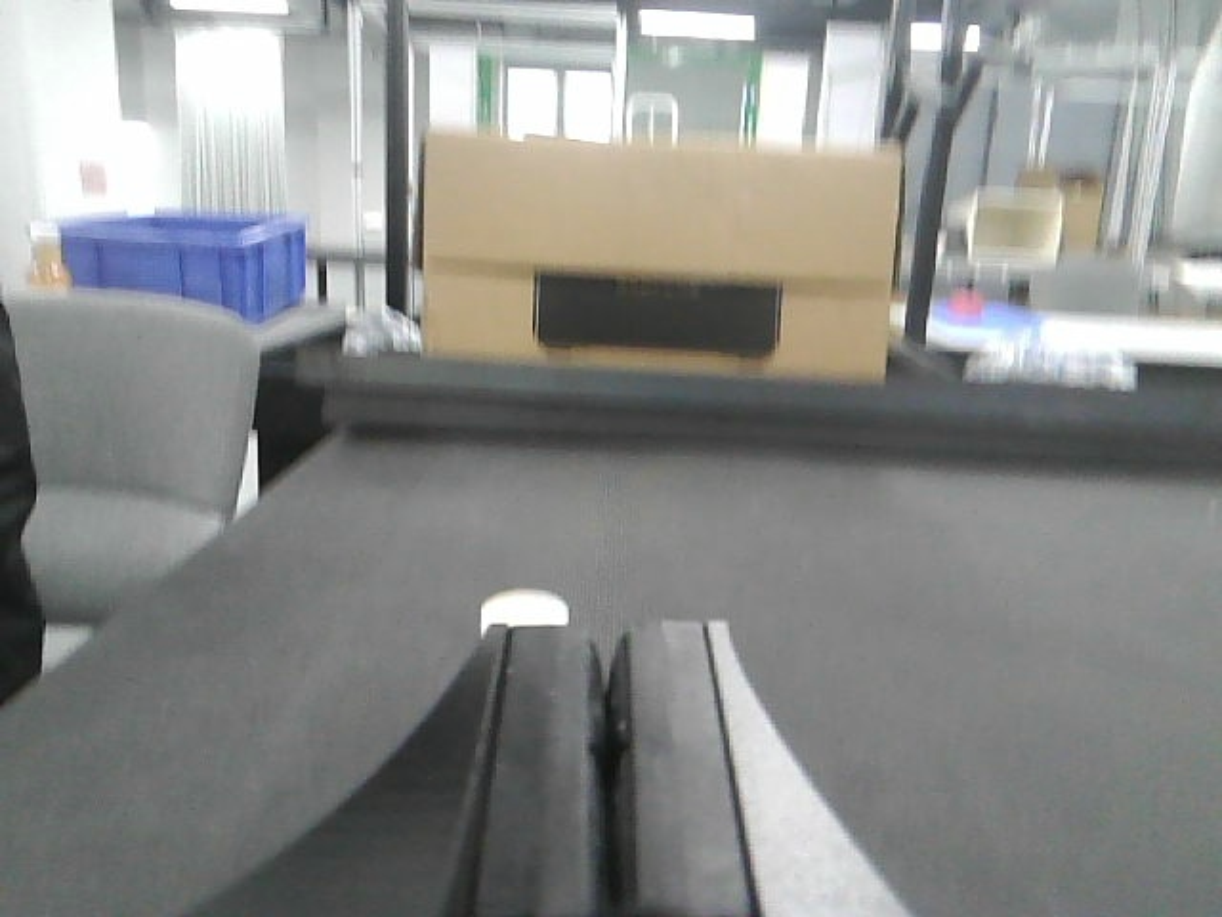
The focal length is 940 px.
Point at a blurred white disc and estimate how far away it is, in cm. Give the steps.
Position in the image: (522, 608)
Opposite edges: (482, 614), (567, 604)
Apparent span = √((567 - 482)² + (614 - 604)²) = 86 px
Real span ≈ 5.2 cm
Depth = focal length × real span / apparent span = 940 × 5.2 / 86 = 56.8 cm
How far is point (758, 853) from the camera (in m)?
0.072
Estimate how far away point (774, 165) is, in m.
0.931
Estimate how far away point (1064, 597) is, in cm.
62.3
